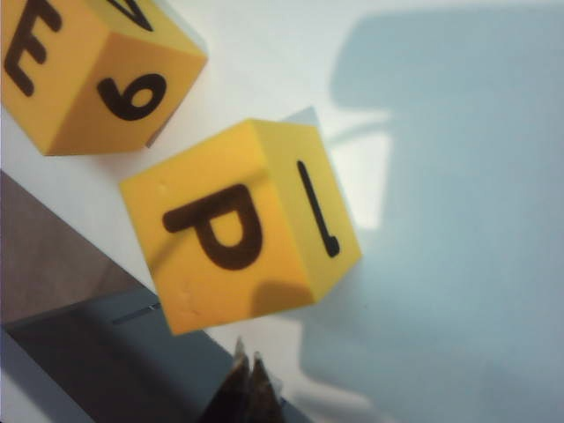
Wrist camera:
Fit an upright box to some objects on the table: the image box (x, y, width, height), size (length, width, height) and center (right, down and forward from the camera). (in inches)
- yellow letter cube: [121, 120, 239, 214]; [2.0, 1.9, 2.0]; [-0.4, 0.1, 5.3] in

